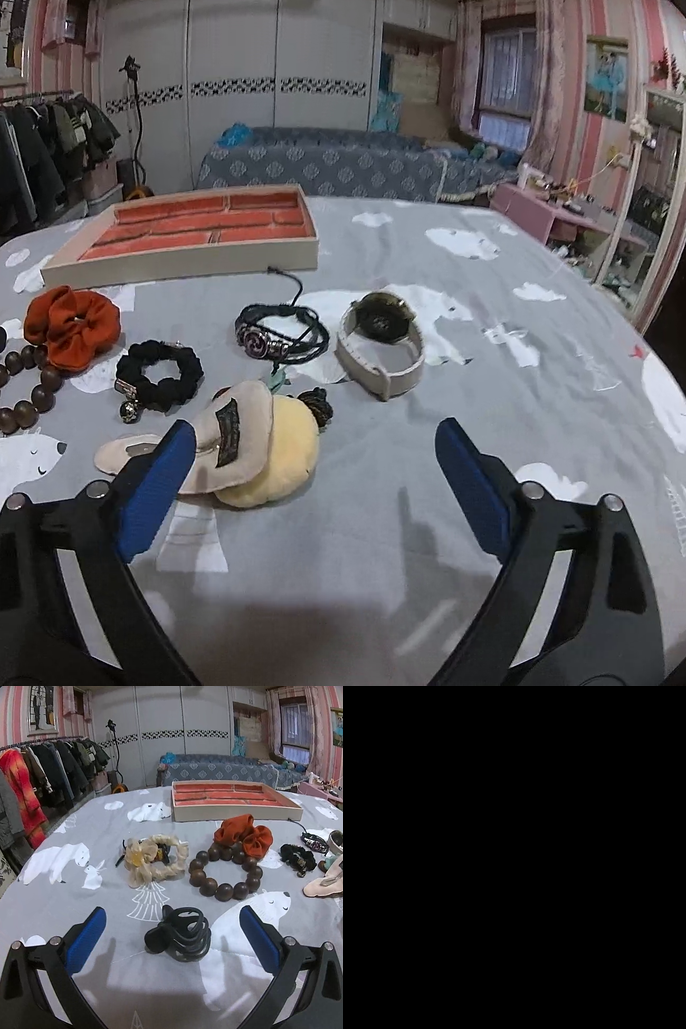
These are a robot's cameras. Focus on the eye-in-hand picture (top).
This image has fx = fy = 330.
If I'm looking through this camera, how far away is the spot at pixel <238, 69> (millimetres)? Approx. 2312 mm.
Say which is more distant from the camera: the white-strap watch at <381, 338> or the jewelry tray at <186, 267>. The jewelry tray.
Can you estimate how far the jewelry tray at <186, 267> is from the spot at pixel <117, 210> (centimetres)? Approx. 30.1 cm.
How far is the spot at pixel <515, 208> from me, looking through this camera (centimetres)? Approx. 155.3 cm.
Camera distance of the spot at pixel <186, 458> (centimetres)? Approx. 9.7 cm.
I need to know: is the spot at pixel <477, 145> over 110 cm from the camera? Yes.
